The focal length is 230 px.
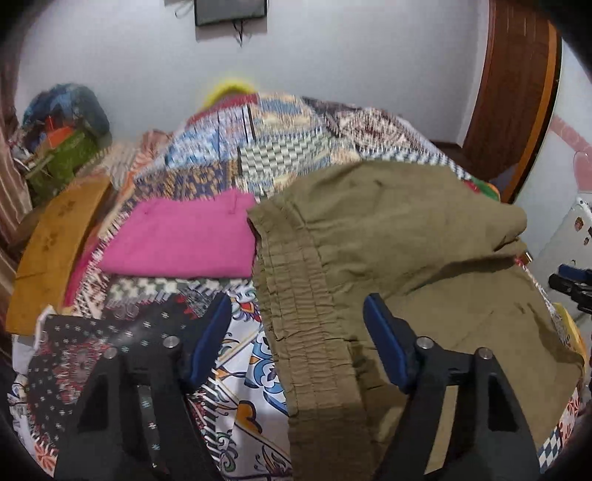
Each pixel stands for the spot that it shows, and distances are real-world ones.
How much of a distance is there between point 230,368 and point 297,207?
7.11 inches

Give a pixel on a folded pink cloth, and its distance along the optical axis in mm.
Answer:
(181, 241), 275 mm

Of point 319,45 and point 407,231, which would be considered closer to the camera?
point 407,231

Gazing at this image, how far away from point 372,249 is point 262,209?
14.0 centimetres

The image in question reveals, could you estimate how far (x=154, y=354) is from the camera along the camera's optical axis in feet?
0.198

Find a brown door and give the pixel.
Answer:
(511, 93)

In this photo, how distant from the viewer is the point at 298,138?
1.583 ft

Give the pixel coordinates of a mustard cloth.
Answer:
[48, 252]

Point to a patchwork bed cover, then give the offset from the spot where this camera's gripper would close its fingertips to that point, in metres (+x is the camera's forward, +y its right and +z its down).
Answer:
(237, 355), offset (0.052, -0.054, 0.072)

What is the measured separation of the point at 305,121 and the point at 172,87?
1098mm

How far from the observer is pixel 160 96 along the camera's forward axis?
100.2cm

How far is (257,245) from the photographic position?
276 mm

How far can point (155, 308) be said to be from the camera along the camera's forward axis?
7.74 inches

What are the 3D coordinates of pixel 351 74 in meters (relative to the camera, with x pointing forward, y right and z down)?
(1.205, 0.364, -1.100)

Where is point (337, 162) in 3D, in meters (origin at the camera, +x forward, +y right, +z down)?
(0.327, 0.061, -0.114)

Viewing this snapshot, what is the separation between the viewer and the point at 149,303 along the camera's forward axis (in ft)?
0.708

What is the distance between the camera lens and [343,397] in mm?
116

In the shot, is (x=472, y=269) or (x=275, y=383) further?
(x=472, y=269)

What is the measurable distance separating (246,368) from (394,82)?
72.88 inches

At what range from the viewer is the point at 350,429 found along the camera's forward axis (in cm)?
9.9

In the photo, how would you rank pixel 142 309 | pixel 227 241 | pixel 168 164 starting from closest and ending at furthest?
pixel 142 309 → pixel 227 241 → pixel 168 164
